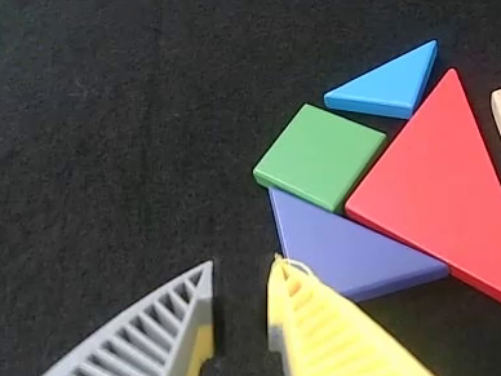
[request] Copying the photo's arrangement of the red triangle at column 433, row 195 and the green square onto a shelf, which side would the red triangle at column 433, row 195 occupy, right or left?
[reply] right
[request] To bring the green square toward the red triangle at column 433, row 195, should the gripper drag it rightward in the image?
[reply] yes
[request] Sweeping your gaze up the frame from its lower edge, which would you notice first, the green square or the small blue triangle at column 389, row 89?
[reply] the green square
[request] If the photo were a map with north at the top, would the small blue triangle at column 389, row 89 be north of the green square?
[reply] yes
